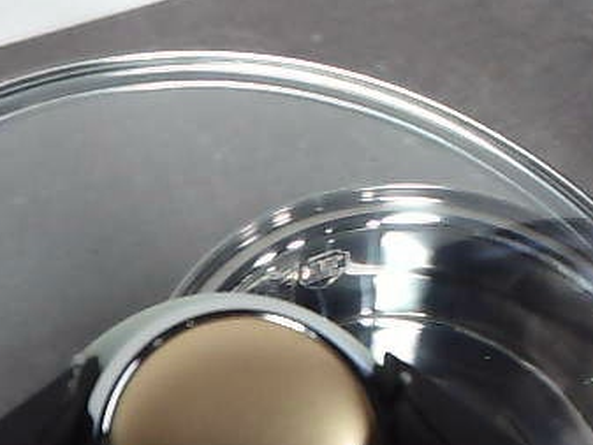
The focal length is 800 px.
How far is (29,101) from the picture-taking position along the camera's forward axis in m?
0.185

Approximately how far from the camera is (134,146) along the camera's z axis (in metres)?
0.191

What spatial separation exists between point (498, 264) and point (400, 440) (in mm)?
77

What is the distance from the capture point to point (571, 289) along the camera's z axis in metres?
0.179

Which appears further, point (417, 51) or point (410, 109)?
point (417, 51)

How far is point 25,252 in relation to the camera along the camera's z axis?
183 millimetres

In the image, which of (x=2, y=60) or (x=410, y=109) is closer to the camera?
(x=410, y=109)

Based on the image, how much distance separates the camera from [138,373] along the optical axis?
0.111 metres

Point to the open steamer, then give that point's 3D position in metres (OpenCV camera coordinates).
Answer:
(437, 306), at (0.031, 0.019, 0.182)

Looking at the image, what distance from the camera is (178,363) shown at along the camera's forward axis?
11.1cm

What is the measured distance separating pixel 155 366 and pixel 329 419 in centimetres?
2.5

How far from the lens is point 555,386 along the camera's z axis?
0.585ft

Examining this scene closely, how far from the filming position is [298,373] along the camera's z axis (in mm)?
112

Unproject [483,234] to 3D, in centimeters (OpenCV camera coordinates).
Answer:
(4.2, 0.3, 18.3)

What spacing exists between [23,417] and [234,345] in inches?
1.18

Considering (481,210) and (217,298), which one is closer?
(217,298)

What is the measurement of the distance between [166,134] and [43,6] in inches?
24.00

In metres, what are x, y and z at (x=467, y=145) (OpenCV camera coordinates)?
(0.041, -0.019, 0.194)
